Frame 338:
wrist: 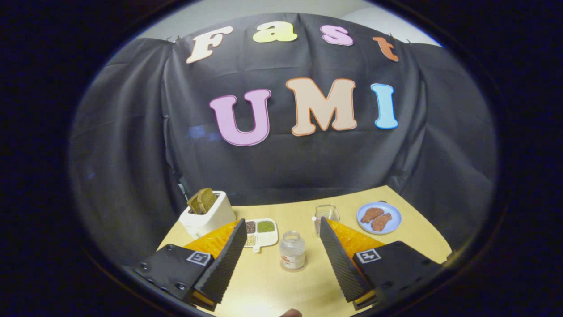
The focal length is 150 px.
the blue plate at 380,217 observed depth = 43.4 cm.
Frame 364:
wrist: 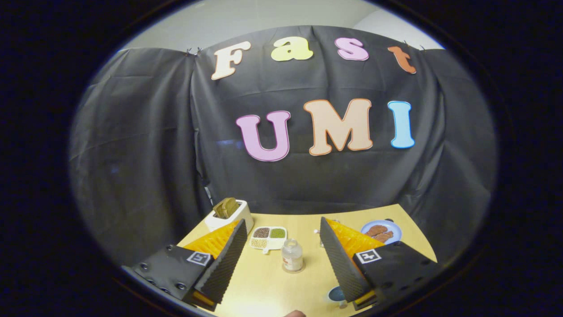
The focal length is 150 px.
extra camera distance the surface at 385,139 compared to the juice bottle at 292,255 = 31.9 cm.
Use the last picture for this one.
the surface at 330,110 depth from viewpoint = 65.1 cm.
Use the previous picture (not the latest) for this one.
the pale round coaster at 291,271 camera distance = 30.1 cm.
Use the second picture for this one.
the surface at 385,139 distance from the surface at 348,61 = 53.1 cm.
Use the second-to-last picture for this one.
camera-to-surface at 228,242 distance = 8.9 cm.
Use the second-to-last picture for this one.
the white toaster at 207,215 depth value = 36.1 cm.
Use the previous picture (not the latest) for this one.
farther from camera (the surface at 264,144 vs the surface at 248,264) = The surface at 264,144.
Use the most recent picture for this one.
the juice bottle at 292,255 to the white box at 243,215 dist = 29.5 cm.
